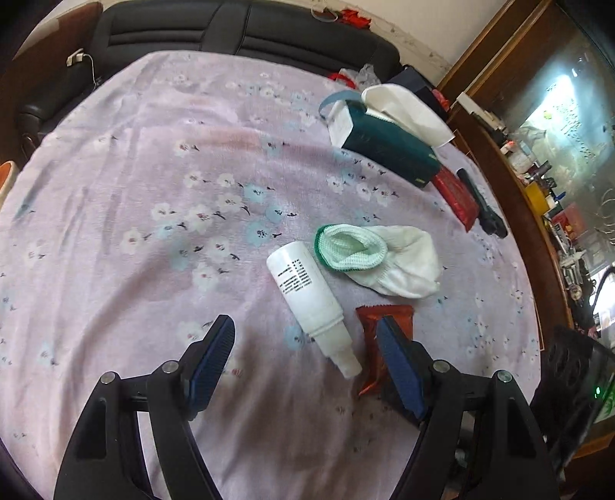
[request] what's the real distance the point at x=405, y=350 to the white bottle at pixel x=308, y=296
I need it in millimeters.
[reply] 74
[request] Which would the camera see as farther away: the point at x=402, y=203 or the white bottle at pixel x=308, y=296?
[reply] point at x=402, y=203
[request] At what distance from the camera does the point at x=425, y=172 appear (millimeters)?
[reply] 271
